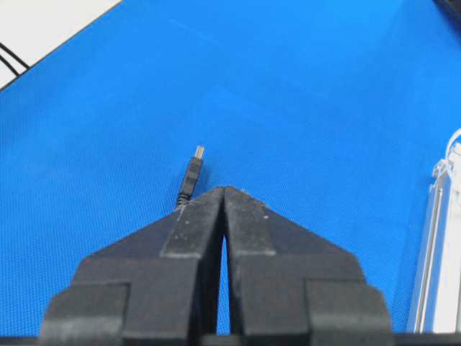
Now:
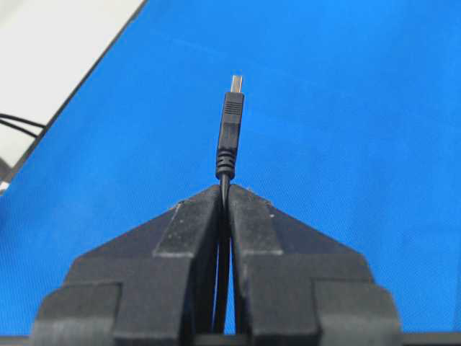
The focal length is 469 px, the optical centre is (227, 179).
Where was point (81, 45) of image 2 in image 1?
[78, 10]
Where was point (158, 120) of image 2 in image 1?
[141, 85]
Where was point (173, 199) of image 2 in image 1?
[142, 154]
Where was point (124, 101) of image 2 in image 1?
[111, 62]
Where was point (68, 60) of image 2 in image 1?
[62, 20]
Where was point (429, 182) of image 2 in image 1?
[382, 184]
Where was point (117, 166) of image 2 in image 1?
[94, 116]
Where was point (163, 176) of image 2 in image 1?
[136, 134]
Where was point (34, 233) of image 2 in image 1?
out of view
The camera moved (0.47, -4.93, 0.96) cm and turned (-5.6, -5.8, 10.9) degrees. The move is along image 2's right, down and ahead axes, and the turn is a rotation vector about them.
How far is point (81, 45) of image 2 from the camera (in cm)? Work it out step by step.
Same point in image 1: (78, 10)
Lens distortion: small
Without the rotation = (78, 10) rotated by (5.6, 5.8, -10.9) degrees = (91, -10)
Disparity in y = -10 − 45 = -55 px
Pixels from centre = -10 − 179 = -189 px
Depth = (focal length × move down − pixels from centre × move ahead) ÷ disparity = (469 × (-4.93) − (-189) × 0.96) ÷ (-55) = (-2312.17 − (-181.44)) ÷ (-55) = -2130.73 ÷ (-55) = 38.7 cm
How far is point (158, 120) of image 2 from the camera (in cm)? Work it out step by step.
Same point in image 1: (141, 85)
Lens distortion: small
Without the rotation = (141, 85) rotated by (5.6, 5.8, -10.9) degrees = (167, 52)
Disparity in y = 52 − 120 = -68 px
Pixels from centre = 52 − 179 = -127 px
Depth = (focal length × move down − pixels from centre × move ahead) ÷ disparity = (469 × (-4.93) − (-127) × 0.96) ÷ (-68) = (-2312.17 − (-121.92)) ÷ (-68) = -2190.25 ÷ (-68) = 32.2 cm
